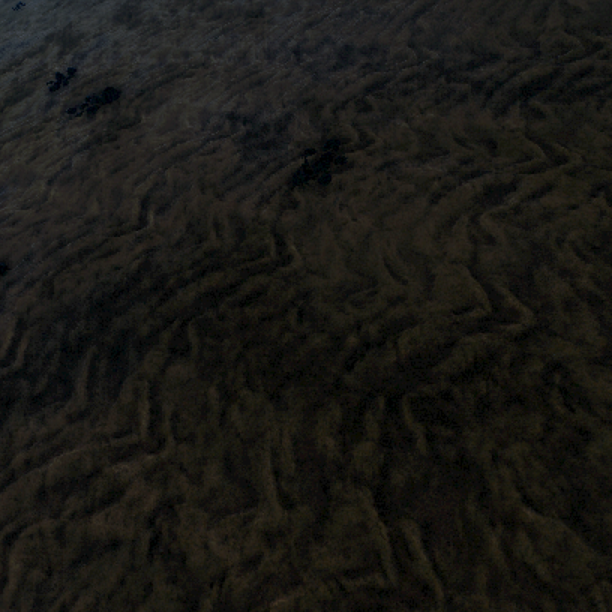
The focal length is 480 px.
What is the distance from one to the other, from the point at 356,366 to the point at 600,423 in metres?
1.09

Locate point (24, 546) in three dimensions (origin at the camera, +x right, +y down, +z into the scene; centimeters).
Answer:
(-135, 114, 231)

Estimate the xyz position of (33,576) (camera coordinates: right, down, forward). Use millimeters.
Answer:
(-1246, 1225, 2212)

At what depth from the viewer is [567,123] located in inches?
139

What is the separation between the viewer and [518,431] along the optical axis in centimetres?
224

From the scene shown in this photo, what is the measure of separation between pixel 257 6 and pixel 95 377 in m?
6.18

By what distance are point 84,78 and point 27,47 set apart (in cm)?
300

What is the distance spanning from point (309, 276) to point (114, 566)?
185cm

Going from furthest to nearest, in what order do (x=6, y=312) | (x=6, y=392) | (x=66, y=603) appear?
(x=6, y=312)
(x=6, y=392)
(x=66, y=603)

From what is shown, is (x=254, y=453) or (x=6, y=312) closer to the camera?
(x=254, y=453)

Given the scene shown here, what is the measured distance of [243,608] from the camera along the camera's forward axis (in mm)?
2008

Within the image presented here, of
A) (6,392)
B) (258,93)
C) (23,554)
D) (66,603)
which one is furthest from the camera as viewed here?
(258,93)

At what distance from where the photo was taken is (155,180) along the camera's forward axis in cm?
428

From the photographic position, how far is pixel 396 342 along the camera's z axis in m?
2.63

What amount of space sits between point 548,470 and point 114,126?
17.0 feet

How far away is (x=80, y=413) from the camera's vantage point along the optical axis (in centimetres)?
279

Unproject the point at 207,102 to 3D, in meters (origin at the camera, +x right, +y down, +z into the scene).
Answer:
(-1.10, -2.27, 5.11)

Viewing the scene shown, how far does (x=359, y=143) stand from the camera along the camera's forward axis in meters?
3.95

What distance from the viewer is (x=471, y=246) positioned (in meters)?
2.99

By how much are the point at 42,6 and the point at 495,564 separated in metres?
12.8

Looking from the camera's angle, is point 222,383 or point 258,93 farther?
point 258,93

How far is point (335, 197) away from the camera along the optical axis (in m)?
3.56
